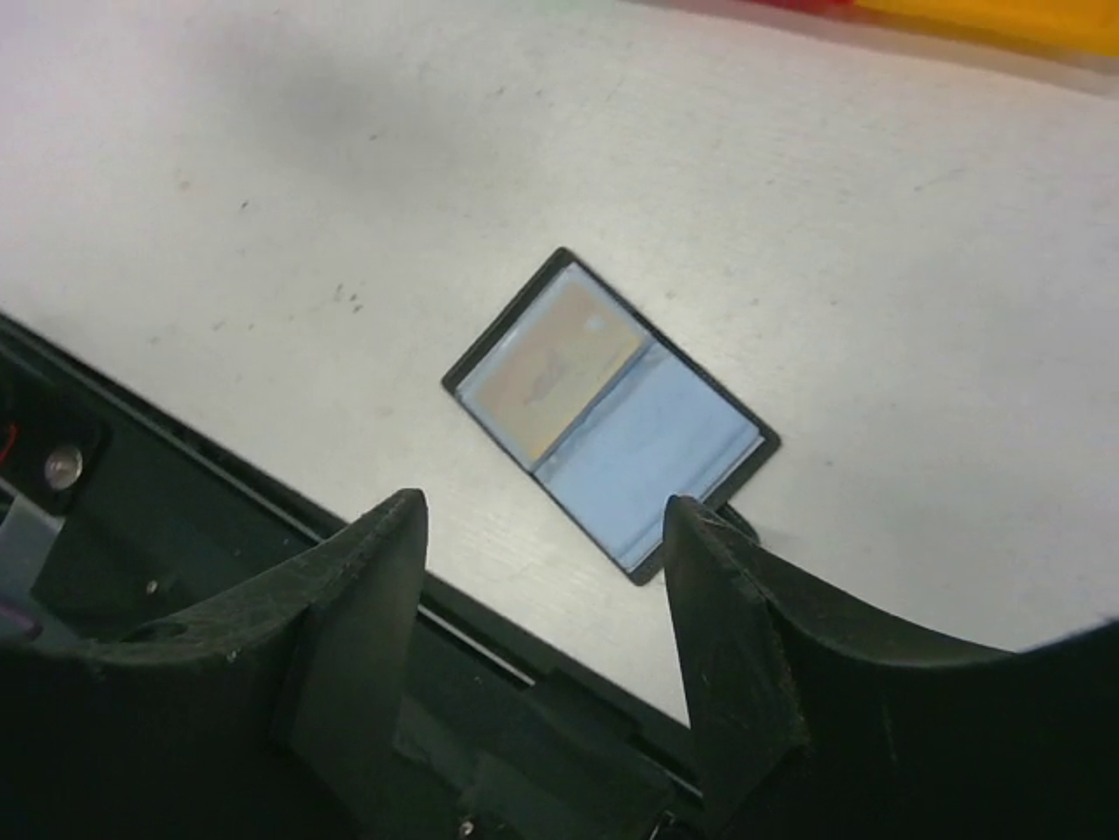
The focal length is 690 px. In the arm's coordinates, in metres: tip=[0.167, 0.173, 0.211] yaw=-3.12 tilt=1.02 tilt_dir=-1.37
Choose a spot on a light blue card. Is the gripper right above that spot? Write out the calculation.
Light blue card: at (639, 447)
Spot straight below the gripper: (663, 505)
Offset right in the picture ≈ -0.011 m
Offset up in the picture ≈ 0.029 m
Picture right, in the arm's axes = (cos(yaw), sin(yaw)) = (cos(-3.12), sin(-3.12)) = (-1.000, -0.022)
Picture up, in the arm's axes = (-sin(yaw), cos(yaw)) = (0.022, -1.000)
Move = offset right × picture right + offset up × picture up = -0.011 × (-1.000, -0.022) + 0.029 × (0.022, -1.000) = (0.012, -0.029) m
Goal = tip + move = (0.167, 0.173) + (0.012, -0.029) = (0.179, 0.144) m
Length of the move = √(0.012² + (-0.029)²) = 0.031 m
Lined up (within 0.02 m)? 0.031 ≥ 0.02, so no
